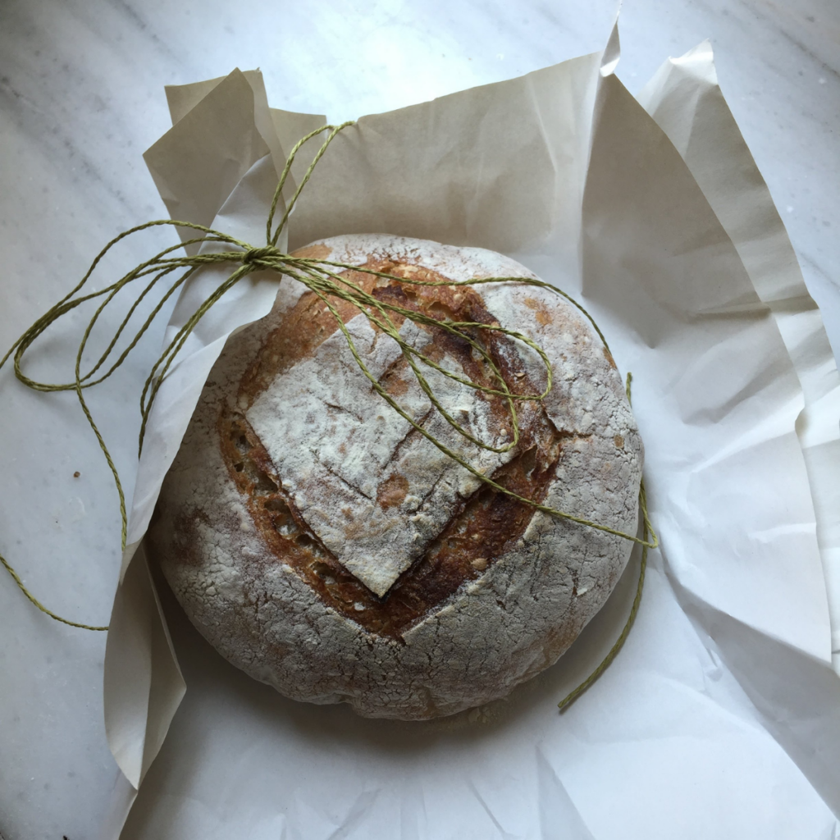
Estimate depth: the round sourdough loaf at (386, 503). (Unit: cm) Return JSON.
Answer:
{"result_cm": 42.0}
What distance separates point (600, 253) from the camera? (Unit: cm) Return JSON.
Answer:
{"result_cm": 50.5}
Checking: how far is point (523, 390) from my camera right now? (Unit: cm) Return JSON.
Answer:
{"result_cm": 43.8}
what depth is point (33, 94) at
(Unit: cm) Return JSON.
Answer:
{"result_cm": 51.4}
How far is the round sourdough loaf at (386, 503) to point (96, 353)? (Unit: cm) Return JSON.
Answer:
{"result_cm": 18.3}
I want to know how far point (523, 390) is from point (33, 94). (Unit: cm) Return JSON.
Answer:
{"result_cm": 30.1}
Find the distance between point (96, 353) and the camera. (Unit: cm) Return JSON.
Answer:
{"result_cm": 50.1}
